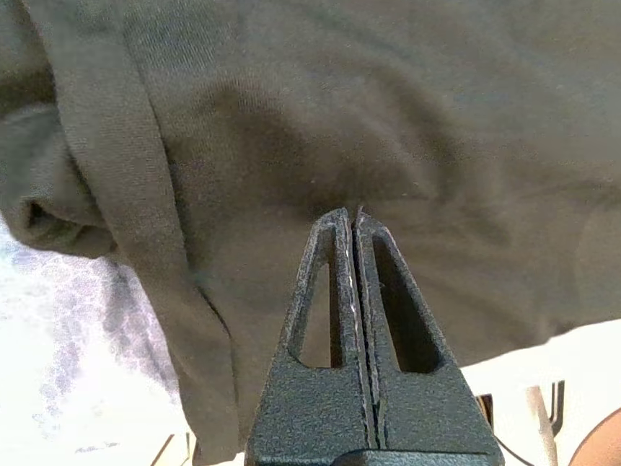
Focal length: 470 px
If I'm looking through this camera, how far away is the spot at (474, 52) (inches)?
4.9 inches.

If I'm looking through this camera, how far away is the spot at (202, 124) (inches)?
4.3 inches.

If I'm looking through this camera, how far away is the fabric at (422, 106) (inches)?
4.8 inches.

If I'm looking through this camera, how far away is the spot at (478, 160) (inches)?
5.1 inches.

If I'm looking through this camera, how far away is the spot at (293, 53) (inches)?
4.4 inches.

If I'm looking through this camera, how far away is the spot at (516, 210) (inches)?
5.6 inches.

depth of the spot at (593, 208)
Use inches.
6.0 inches.

